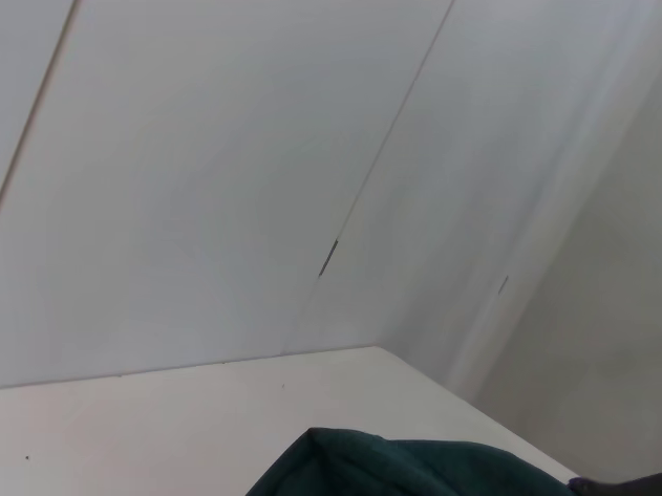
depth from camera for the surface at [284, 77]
The z-distance from the camera to the surface at [284, 77] is 49.7cm.

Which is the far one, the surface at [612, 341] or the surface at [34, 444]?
Between the surface at [34, 444] and the surface at [612, 341], the one that lies farther from the camera is the surface at [612, 341].

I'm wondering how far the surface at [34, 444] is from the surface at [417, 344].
Taking depth into account, the surface at [417, 344] and the surface at [34, 444] are 76.2cm apart.

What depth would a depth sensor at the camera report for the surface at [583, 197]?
From the viewpoint of this photo, the surface at [583, 197] is 158.0cm away.

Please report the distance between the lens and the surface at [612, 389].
Measured from the camera, the surface at [612, 389] is 159.7cm away.

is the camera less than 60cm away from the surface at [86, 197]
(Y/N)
Y

